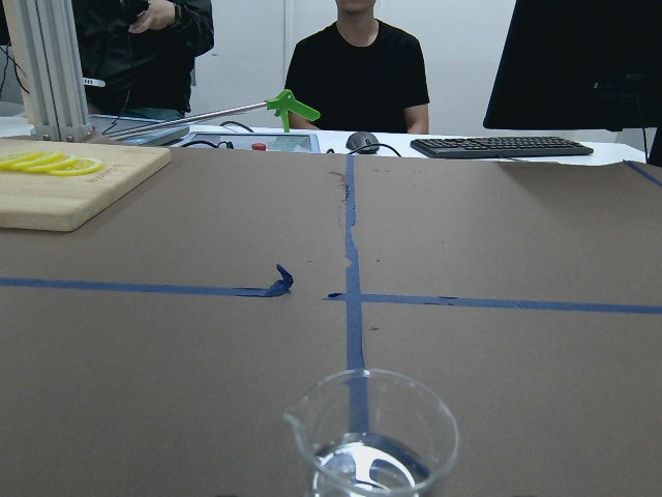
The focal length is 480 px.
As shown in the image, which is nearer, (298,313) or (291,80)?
(298,313)

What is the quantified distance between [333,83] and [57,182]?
1266 mm

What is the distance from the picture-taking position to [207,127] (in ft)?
3.898

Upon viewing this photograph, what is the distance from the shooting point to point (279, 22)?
2367 mm

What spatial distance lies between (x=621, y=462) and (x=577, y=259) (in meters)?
0.225

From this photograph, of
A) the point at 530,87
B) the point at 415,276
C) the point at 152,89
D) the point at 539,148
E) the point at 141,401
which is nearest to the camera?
the point at 141,401

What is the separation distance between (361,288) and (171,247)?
0.531 ft

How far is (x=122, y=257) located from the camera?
371mm

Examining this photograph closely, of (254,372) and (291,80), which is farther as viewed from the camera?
(291,80)

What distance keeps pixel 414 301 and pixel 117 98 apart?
1.559 m

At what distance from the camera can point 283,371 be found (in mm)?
258

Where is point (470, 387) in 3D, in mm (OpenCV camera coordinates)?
(73, 74, 253)

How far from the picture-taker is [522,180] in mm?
613

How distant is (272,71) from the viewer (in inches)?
96.97

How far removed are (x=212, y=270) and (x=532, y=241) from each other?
28.3cm

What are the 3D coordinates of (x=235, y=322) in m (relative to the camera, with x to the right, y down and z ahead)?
(-0.060, 0.047, 0.298)

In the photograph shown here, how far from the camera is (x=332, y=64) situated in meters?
1.595

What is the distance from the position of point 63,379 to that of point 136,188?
0.308 metres

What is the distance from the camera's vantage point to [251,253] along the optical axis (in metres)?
0.387

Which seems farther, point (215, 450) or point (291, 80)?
point (291, 80)

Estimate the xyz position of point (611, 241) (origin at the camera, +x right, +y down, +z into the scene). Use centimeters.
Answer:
(25.9, -0.5, 44.3)

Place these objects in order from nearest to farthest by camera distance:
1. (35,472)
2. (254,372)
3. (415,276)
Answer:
(35,472), (254,372), (415,276)

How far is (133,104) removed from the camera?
1604mm
